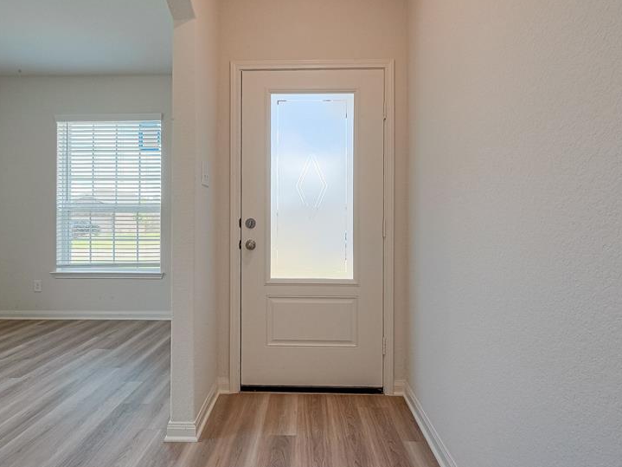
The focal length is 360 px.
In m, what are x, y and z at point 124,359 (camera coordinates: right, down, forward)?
(-1.49, 0.99, 2.87)

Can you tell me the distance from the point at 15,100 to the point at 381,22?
416cm

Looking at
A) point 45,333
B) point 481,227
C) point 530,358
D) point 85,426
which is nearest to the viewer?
point 530,358

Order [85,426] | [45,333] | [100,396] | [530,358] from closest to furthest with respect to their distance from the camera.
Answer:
[530,358] → [85,426] → [100,396] → [45,333]

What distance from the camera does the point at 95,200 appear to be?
4025mm

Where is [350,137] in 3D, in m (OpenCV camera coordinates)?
(0.25, -0.62, 2.32)

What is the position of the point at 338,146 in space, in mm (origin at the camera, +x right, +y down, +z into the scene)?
(174, -560, 2325)

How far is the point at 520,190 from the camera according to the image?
102 centimetres

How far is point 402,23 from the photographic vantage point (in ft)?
7.46

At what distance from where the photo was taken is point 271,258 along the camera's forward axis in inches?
91.9

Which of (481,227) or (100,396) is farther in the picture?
(100,396)

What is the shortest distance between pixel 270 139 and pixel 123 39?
6.79 ft

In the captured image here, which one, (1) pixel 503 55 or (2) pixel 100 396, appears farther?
(2) pixel 100 396

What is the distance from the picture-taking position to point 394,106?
2.28m

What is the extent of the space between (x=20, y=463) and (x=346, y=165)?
7.22ft

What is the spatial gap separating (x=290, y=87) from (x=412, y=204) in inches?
41.4

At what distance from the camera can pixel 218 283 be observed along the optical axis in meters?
2.28

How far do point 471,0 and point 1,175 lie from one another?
489 centimetres

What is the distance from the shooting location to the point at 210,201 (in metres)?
2.09

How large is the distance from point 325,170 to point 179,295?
117cm

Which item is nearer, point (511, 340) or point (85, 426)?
point (511, 340)

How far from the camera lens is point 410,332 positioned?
2.20 meters

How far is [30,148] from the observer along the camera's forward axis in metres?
3.97
